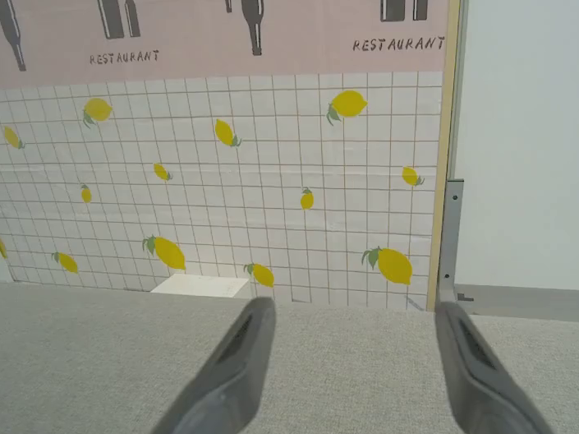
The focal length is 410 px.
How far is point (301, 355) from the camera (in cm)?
37.2
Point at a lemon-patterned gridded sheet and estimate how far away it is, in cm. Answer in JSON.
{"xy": [254, 177], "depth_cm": 93.7}
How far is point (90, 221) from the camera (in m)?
1.082
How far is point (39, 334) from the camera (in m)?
0.416
